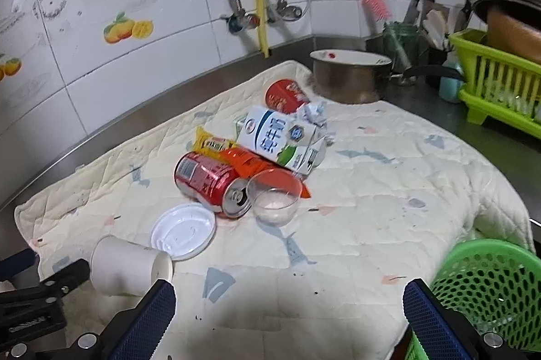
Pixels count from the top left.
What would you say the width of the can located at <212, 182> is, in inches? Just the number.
2.3
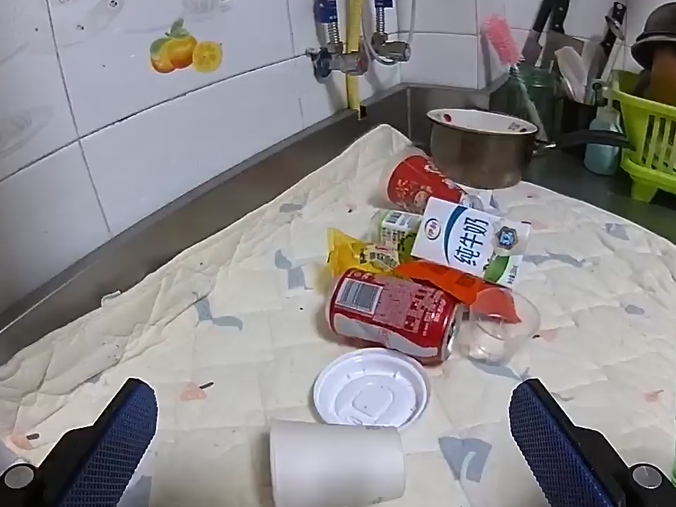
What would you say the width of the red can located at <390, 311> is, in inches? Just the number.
2.4
